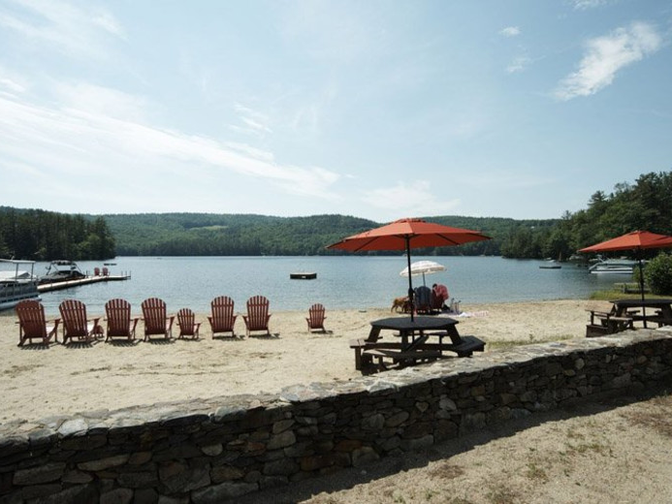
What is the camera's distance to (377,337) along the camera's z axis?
23.6 ft

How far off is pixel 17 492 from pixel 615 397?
6249 mm

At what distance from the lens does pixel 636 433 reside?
4166mm

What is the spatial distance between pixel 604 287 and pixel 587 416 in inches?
1369

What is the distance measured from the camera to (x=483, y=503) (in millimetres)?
3071

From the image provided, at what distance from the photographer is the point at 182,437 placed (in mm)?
3118

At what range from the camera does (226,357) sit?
8.88 m

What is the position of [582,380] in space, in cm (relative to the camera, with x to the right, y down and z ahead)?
(311, 162, 508)

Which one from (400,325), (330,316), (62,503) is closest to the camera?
(62,503)

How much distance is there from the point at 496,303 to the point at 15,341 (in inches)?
737

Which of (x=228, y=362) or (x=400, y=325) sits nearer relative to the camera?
(x=400, y=325)

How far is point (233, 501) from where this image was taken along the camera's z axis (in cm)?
324

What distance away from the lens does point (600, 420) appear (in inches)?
178

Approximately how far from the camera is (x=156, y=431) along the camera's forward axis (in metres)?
3.06

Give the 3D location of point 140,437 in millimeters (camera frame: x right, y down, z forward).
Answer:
(-1421, 1352, 3013)

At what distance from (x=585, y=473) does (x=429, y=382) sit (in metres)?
1.47

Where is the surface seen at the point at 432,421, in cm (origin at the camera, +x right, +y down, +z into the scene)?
(96, 169, 406)

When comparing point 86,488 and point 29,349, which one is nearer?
point 86,488

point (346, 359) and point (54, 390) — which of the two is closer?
point (54, 390)

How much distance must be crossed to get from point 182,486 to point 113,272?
7719 cm

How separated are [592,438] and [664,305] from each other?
6576 millimetres

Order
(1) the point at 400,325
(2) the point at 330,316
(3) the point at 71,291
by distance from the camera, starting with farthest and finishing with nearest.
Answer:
(3) the point at 71,291 > (2) the point at 330,316 > (1) the point at 400,325

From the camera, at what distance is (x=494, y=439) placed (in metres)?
4.13
